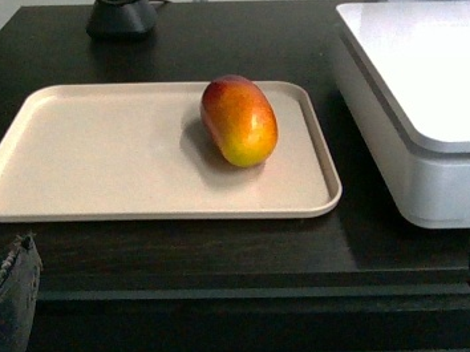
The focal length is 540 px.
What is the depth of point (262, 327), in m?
0.379
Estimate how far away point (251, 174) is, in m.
0.464
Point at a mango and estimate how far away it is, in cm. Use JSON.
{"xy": [236, 114], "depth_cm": 45.3}
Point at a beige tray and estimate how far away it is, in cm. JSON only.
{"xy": [89, 152], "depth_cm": 50.1}
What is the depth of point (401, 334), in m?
0.382
